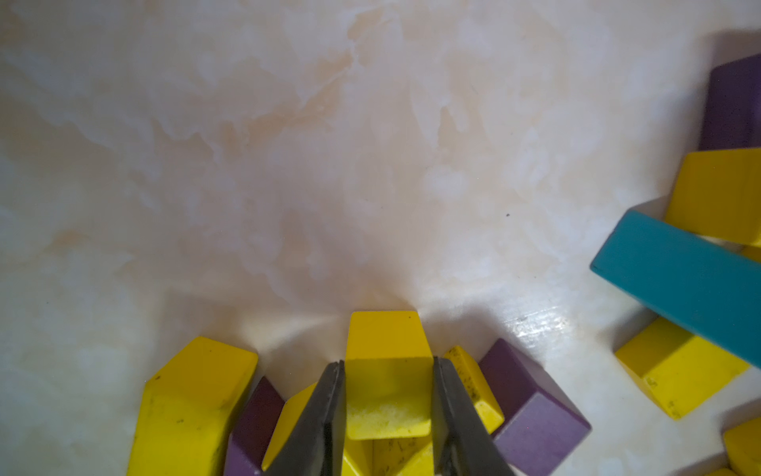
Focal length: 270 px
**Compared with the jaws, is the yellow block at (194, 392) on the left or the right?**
left

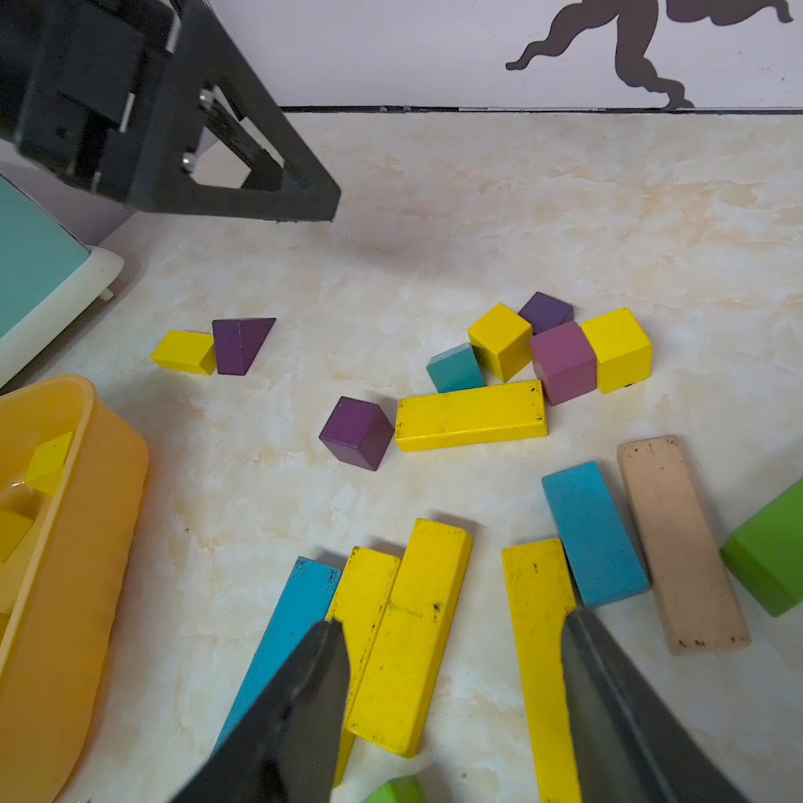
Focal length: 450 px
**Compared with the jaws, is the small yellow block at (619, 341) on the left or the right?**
right

